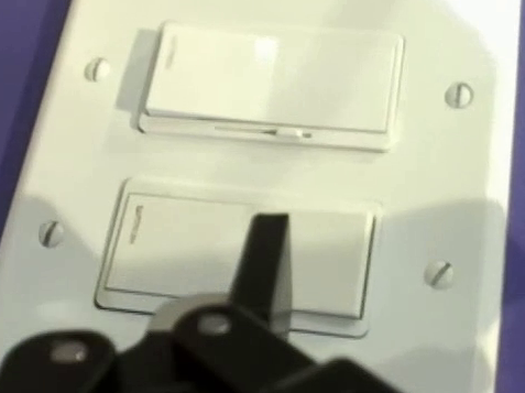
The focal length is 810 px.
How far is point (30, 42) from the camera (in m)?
0.23
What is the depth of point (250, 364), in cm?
10.5
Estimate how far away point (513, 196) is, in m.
0.20
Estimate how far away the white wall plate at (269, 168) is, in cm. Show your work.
Real size ≈ 12.4 cm
Edge pixels: (21, 170), (508, 201)
Size in pixels = √((508 − 21)² + (201 − 170)²) = 488 px
Distance = focal length × real size ÷ size in pixels = 810 × 12.4 ÷ 488 = 20.6 cm
